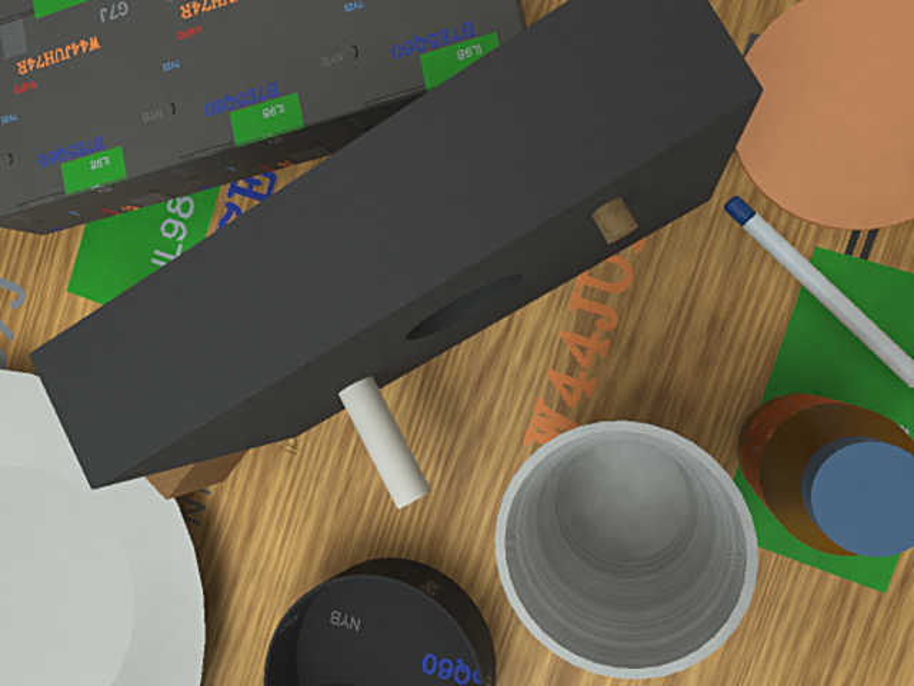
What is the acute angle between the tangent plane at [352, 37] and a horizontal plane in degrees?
0
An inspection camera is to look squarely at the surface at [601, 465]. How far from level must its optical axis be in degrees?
90
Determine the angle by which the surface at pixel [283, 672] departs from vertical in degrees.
3
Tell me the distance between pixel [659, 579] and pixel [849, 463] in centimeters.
9.7
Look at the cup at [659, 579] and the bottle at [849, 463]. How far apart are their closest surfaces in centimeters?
1.0
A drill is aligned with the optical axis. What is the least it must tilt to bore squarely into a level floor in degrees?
13
